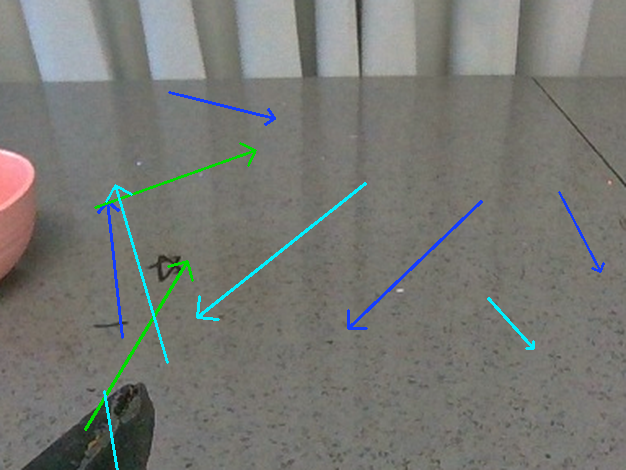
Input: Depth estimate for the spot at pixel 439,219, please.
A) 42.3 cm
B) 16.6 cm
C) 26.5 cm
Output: A
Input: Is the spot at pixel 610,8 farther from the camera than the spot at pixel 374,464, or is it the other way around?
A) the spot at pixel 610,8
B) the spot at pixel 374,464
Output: A
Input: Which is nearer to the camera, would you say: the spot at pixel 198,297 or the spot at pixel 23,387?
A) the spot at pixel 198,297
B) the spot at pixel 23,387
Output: B
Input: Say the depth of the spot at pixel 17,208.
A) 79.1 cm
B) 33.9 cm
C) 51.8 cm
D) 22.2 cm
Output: B
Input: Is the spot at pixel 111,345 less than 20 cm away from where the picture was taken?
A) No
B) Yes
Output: A
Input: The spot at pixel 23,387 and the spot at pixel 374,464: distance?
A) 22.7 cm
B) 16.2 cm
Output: B
